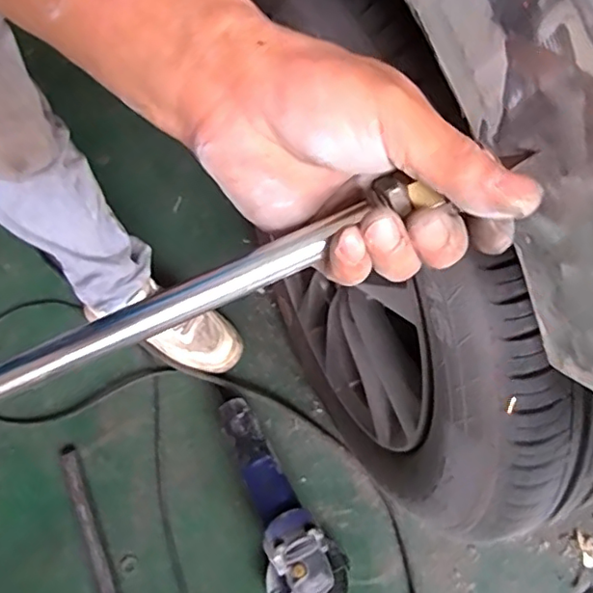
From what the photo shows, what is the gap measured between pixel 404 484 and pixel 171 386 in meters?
0.424

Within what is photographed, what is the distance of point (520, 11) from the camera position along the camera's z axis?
22.1 cm

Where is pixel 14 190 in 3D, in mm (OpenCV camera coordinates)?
(-329, -124, 666)

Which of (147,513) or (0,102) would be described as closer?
(0,102)

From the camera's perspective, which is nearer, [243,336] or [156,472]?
[156,472]

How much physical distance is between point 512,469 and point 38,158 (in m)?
0.539

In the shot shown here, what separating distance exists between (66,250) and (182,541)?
0.428m

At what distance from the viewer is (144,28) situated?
22.7 centimetres

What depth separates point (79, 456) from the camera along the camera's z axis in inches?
33.88

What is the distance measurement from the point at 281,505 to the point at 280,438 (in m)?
0.125

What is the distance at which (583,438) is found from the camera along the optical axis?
417 mm

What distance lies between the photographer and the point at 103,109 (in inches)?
41.41

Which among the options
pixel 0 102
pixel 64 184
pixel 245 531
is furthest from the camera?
pixel 245 531

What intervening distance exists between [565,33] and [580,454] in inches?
12.44

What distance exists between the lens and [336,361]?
0.774m

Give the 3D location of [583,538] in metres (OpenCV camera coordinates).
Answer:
(0.395, 0.333, 0.831)

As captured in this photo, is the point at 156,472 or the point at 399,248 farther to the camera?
the point at 156,472

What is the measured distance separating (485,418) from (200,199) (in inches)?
30.95

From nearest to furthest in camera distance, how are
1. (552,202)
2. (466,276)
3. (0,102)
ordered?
(552,202) → (466,276) → (0,102)

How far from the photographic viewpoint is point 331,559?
76.9cm

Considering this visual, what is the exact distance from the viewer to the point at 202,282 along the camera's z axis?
25.2 centimetres

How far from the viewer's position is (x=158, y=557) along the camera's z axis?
31.71 inches

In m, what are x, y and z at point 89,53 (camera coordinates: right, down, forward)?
(-0.089, -0.104, 0.243)
